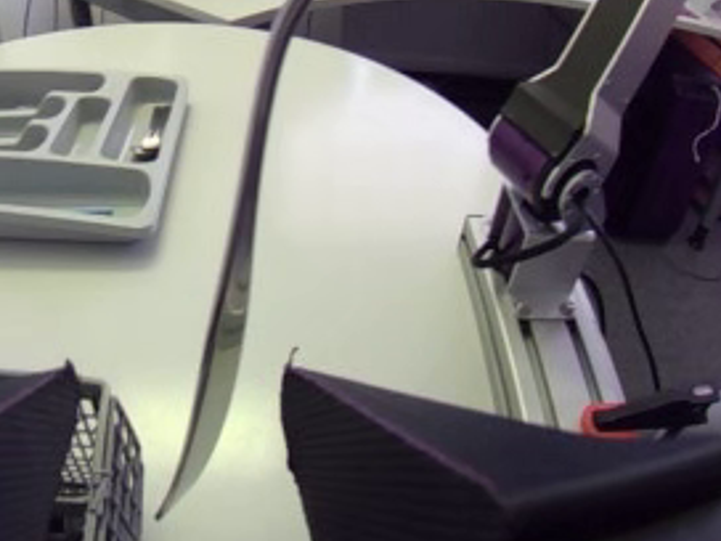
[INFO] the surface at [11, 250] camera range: 0.462 meters
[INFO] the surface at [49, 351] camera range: 0.394 meters
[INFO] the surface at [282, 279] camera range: 0.484 meters
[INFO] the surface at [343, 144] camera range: 0.644 meters
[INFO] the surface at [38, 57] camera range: 0.761 meters
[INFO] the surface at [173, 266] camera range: 0.478 meters
